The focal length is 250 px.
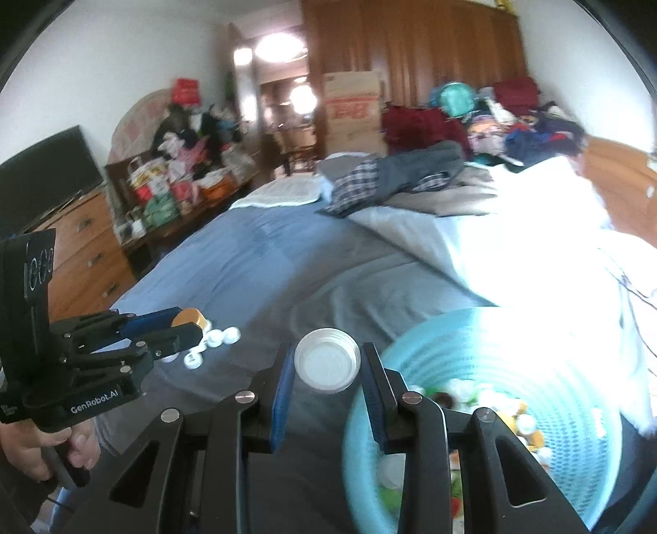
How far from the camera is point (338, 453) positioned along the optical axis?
0.26 metres

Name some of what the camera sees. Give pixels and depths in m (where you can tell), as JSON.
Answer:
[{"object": "basket", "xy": [572, 372]}, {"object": "white lid", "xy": [327, 361], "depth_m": 0.111}, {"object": "white caps", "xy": [214, 339], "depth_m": 0.416}]

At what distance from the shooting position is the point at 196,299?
0.53 metres

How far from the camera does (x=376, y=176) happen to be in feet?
2.59

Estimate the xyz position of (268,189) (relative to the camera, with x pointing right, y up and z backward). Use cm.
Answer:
(-26.8, 46.4, -117.5)

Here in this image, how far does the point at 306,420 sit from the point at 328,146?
1.75 meters

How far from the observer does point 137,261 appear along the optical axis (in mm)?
1159

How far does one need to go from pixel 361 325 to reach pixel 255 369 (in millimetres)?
200

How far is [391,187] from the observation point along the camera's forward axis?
0.78 metres

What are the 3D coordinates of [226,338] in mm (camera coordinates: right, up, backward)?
(-170, -96, -420)

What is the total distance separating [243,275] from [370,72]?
1696 millimetres

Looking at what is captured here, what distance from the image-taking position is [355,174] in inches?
32.01

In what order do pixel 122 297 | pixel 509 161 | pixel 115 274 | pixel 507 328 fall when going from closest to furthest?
1. pixel 507 328
2. pixel 122 297
3. pixel 115 274
4. pixel 509 161

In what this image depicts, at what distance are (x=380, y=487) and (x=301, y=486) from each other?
94 millimetres

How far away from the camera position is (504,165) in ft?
3.60

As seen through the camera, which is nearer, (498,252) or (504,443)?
(504,443)

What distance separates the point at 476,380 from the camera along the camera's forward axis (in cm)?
30.9

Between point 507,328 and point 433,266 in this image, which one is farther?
point 433,266
